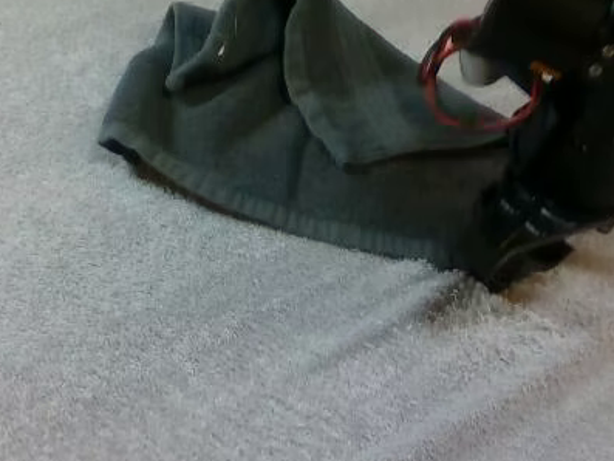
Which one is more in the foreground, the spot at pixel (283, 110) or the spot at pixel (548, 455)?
The spot at pixel (548, 455).
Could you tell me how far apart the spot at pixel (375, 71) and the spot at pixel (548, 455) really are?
283 millimetres.
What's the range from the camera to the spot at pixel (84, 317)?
499 millimetres.
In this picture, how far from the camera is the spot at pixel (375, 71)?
637 millimetres.
